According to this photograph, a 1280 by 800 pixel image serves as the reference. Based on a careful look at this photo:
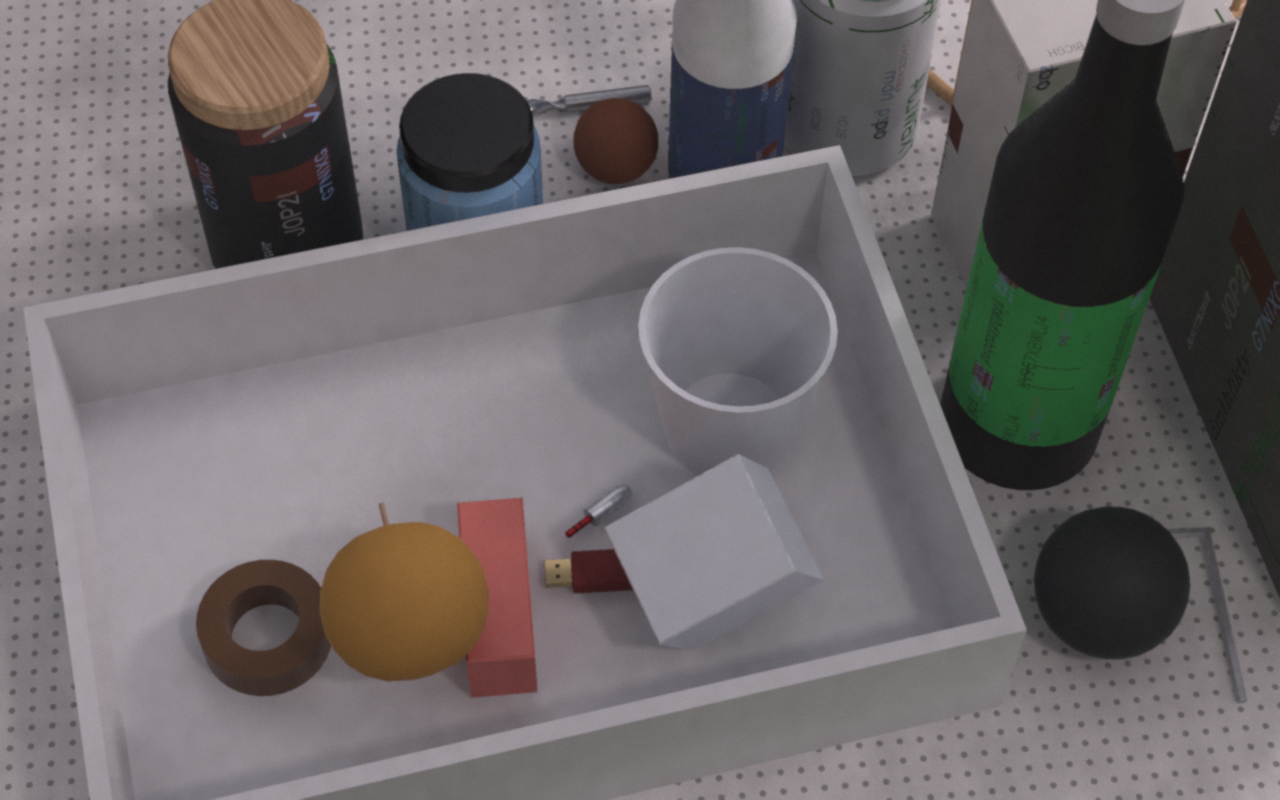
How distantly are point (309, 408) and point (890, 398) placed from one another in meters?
0.27

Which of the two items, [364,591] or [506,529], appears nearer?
[364,591]

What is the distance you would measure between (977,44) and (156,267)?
412 mm

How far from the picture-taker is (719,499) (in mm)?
948

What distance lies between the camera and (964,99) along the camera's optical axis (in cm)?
103.9

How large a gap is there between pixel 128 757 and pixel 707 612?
0.26m

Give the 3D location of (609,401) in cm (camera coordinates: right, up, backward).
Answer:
(-1.4, -0.1, -106.5)

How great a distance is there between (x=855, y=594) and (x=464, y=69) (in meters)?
0.36

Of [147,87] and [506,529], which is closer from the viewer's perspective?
[506,529]

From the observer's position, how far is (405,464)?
41.17 inches

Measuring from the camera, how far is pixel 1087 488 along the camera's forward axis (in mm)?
1046

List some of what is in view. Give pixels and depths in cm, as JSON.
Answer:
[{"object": "jar", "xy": [263, 130], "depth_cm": 98.8}, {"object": "box", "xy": [713, 554], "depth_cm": 94.5}]

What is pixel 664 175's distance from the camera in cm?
114.1

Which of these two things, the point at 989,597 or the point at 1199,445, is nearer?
the point at 989,597

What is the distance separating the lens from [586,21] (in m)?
1.20

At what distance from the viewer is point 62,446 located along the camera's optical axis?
966 mm

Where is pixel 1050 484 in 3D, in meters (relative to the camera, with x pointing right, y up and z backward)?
(0.190, -0.039, -1.043)

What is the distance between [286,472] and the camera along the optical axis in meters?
1.04
